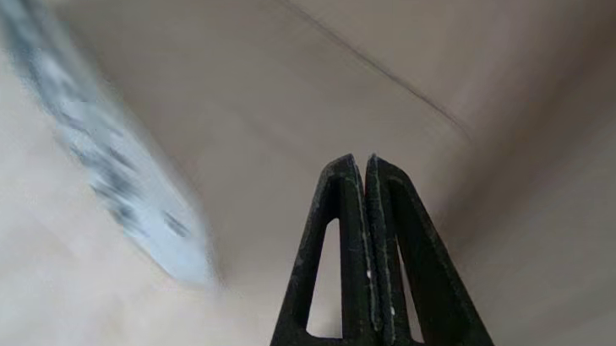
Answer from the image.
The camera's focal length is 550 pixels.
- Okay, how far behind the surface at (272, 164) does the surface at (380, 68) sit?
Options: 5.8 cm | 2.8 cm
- 5.8 cm
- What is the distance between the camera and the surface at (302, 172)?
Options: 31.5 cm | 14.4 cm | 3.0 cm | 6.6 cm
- 31.5 cm
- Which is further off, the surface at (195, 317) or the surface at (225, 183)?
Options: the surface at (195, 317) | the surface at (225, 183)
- the surface at (225, 183)
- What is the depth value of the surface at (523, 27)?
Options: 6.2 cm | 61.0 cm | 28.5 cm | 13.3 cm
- 28.5 cm
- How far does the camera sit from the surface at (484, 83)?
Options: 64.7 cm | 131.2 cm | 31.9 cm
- 31.9 cm
